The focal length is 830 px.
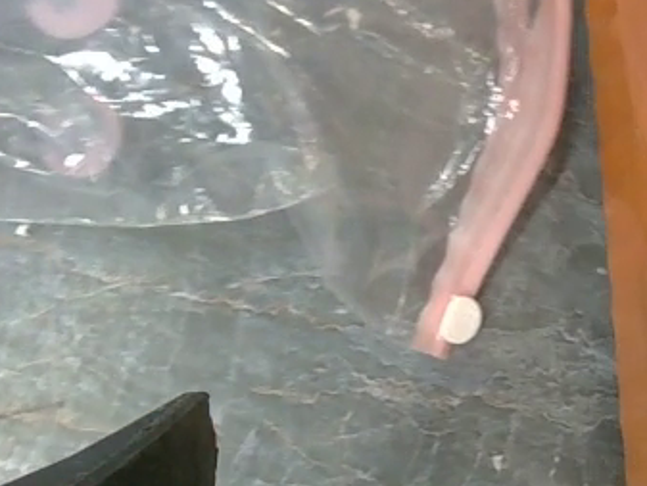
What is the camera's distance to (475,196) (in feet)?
0.894

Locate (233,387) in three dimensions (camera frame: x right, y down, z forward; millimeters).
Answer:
(-28, 46, 271)

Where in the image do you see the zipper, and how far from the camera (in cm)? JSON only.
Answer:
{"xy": [509, 160], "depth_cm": 26.8}

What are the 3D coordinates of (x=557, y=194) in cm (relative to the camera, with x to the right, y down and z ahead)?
(8.2, -1.7, 28.3)

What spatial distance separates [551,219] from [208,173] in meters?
0.116

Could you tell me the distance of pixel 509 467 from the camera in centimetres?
26.6

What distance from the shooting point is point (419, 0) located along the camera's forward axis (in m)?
0.296

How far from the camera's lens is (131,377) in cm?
27.2

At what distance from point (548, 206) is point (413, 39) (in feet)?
0.244

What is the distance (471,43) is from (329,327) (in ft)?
0.365

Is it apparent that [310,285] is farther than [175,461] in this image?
Yes

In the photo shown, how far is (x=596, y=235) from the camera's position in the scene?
0.919 ft

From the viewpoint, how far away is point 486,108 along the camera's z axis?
28.9cm

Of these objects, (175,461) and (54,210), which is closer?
(175,461)

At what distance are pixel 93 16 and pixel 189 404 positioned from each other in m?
0.190

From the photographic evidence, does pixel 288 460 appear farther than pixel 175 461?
Yes

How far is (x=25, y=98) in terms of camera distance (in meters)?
0.289

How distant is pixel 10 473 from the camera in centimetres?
26.7
